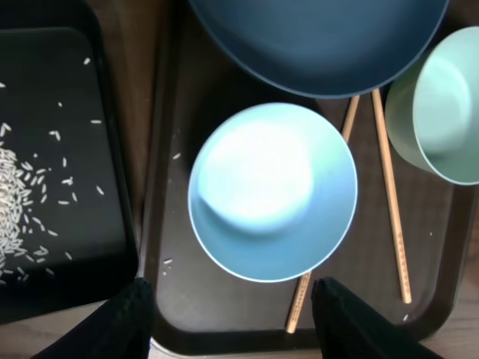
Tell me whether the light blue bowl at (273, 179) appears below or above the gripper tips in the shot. above
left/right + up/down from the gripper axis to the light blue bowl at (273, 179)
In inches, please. right 1.4 in / down 1.6 in
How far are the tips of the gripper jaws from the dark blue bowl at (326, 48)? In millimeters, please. 223 mm
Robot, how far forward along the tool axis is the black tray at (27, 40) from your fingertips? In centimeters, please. 15.4 cm
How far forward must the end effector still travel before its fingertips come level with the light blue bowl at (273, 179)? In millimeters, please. 162 mm
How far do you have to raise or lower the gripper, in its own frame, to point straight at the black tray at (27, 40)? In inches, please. up 2.4 in
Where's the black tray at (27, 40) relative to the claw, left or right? left
